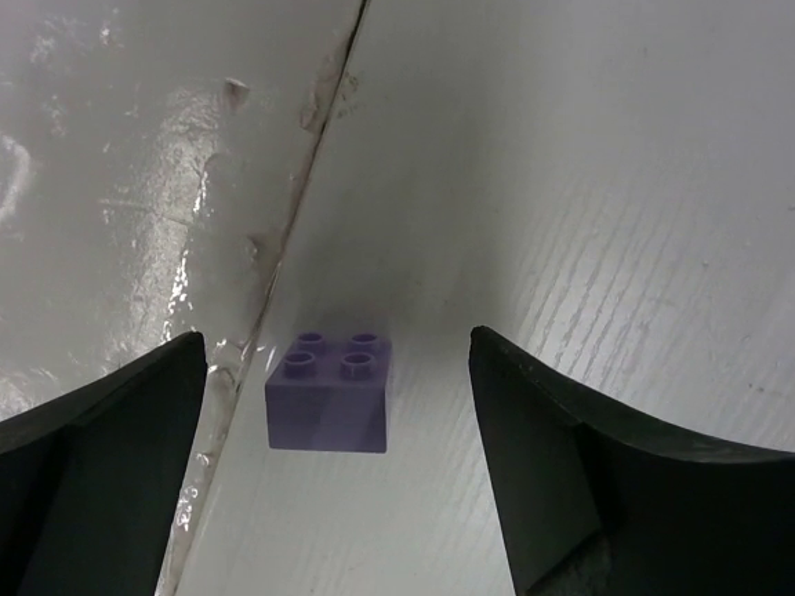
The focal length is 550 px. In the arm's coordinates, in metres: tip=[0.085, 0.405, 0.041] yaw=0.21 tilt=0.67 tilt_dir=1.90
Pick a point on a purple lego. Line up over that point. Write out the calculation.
Purple lego: at (327, 386)
Going straight down, the gripper lands at: (344, 325)
Gap right in the picture ~ -0.002 m
Gap up in the picture ~ -0.008 m
Picture right, in the arm's axes = (cos(yaw), sin(yaw)) = (cos(0.21), sin(0.21)) = (0.978, 0.208)
Picture up, in the arm's axes = (-sin(yaw), cos(yaw)) = (-0.208, 0.978)
Move = gap right * picture right + gap up * picture up = -0.002 * (0.978, 0.208) + (-0.008) * (-0.208, 0.978) = (0.000, -0.008) m
New position = tip + move = (0.085, 0.405) + (0.000, -0.008) = (0.085, 0.397) m
Length of the move = sqrt(0.000**2 + (-0.008)**2) = 0.008 m
Lined up already (within 0.02 m)? 0.008 < 0.02, so yes
